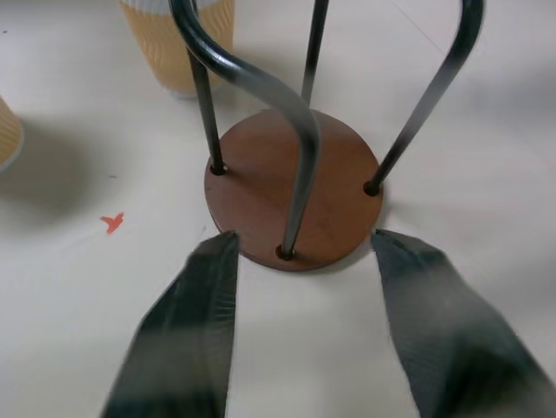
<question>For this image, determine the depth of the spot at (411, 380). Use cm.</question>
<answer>7.6 centimetres</answer>
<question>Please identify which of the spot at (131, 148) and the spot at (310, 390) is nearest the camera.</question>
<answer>the spot at (310, 390)</answer>
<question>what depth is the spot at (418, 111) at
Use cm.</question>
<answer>14.0 centimetres</answer>
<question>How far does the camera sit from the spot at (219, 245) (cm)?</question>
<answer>9.0 centimetres</answer>
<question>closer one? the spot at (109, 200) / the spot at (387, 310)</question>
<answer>the spot at (387, 310)</answer>
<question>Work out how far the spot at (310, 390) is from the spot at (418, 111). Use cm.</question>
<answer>12.5 centimetres</answer>
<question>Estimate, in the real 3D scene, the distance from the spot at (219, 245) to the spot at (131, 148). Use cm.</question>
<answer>15.4 centimetres</answer>
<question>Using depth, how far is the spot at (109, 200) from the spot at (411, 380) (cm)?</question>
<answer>18.4 centimetres</answer>
